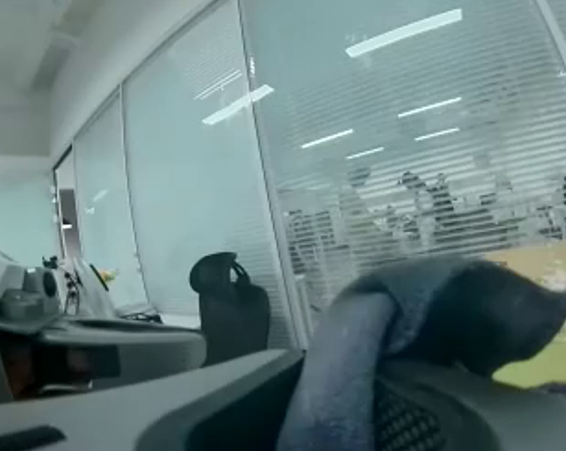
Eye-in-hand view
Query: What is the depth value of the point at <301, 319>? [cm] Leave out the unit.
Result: 106.3
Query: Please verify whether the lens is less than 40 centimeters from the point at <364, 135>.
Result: no
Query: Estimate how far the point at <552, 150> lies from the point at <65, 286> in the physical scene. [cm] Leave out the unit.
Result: 202.3
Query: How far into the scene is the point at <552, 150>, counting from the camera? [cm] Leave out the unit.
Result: 54.7
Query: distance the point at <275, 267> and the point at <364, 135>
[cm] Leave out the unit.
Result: 59.3
